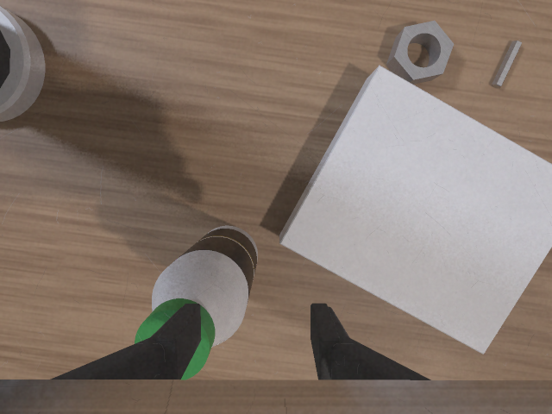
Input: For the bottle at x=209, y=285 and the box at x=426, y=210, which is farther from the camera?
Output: The box.
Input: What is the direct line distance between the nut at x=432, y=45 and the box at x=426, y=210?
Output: 12.7 cm.
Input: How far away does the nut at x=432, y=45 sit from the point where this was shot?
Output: 27.2 cm.
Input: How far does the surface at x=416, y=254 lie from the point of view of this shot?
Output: 26.0 cm.
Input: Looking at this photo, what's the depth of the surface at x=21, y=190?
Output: 29.6 cm.
